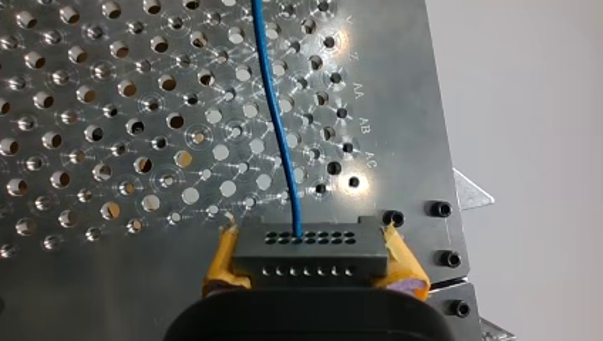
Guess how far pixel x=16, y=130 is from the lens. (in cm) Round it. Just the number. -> 21
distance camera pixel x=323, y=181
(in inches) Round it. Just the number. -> 9
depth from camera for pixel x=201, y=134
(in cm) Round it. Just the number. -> 23
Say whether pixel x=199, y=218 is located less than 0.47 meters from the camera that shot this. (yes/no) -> Yes.
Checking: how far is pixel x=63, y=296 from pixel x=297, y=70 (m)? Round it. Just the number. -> 0.17
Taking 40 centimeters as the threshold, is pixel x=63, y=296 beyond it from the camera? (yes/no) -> No.
